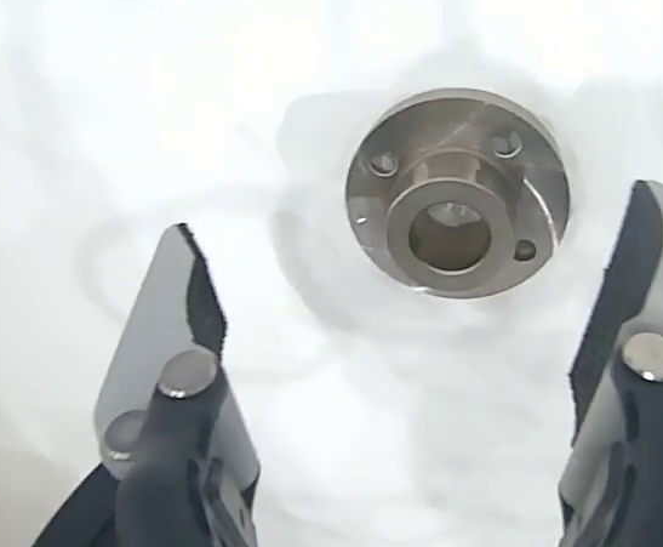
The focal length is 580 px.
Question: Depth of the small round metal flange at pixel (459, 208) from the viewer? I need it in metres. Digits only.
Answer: 0.132

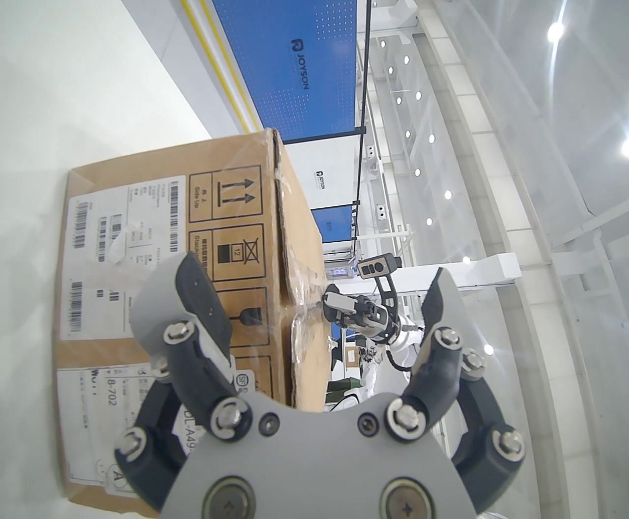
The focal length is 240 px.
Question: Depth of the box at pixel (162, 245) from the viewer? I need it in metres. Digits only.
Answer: 0.159

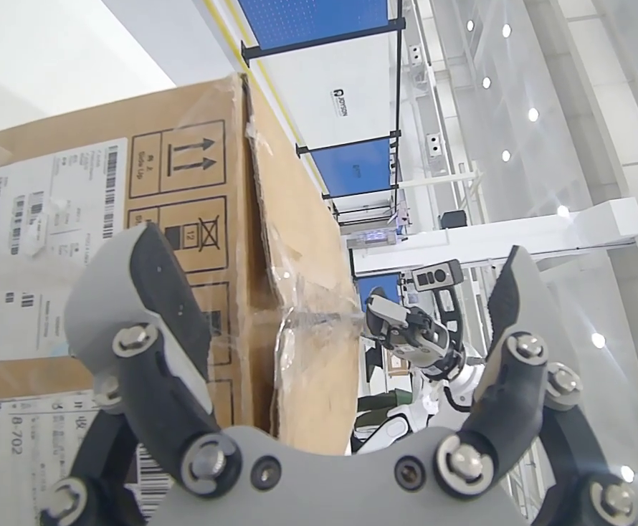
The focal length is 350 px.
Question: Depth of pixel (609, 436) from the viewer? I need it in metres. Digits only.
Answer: 5.277

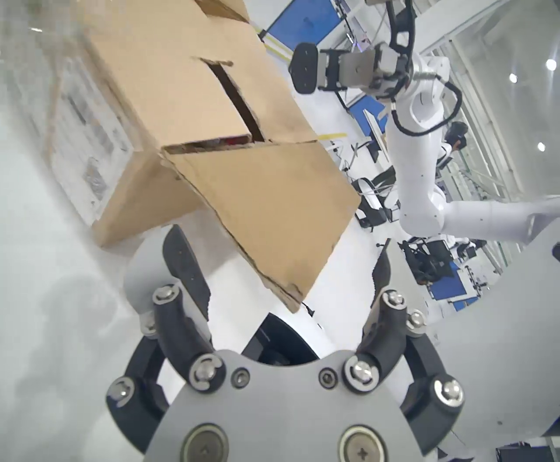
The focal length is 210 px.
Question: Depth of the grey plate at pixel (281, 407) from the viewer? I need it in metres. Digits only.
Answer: 0.054

